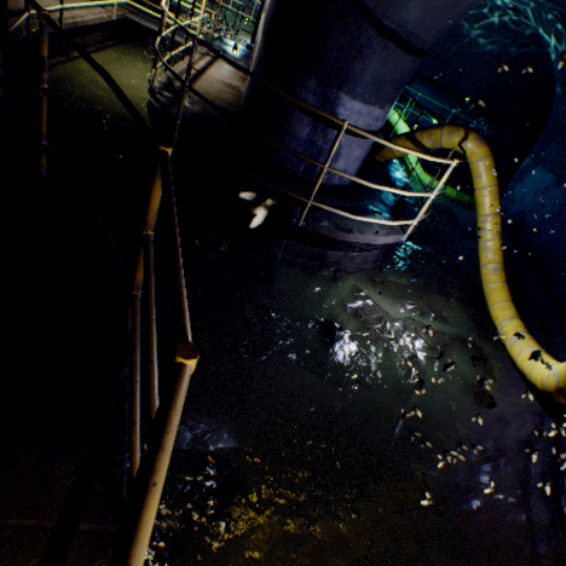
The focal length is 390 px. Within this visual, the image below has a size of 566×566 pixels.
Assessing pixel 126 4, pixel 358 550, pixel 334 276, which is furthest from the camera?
pixel 126 4

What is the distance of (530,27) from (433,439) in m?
11.3

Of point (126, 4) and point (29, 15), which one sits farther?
point (126, 4)

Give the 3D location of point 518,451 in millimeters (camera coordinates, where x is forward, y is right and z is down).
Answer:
(3877, 2503, 1797)

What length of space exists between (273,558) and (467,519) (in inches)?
70.3

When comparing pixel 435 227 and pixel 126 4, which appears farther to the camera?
pixel 126 4

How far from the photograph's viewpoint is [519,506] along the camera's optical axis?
3304mm

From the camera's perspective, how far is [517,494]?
3402 millimetres

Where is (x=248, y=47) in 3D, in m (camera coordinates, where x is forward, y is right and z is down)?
(16.53, -1.36, -9.68)

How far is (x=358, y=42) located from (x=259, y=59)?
5.44 ft

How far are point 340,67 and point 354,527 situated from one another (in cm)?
521

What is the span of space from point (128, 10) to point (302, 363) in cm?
1040

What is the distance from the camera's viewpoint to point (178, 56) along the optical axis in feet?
41.8

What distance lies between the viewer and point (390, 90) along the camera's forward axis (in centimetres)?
550

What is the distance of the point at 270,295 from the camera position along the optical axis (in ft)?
16.2

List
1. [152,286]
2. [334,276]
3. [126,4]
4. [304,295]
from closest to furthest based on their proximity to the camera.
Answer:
[152,286] → [304,295] → [334,276] → [126,4]

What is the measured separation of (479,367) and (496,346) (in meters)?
0.91

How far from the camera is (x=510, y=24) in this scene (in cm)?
1061

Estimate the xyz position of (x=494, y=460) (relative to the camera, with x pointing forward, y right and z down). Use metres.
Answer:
(3.80, 2.20, 1.84)

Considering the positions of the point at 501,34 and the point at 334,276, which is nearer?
the point at 334,276

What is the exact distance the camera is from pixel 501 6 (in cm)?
951

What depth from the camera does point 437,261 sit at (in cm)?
736

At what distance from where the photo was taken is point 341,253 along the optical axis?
5649 millimetres
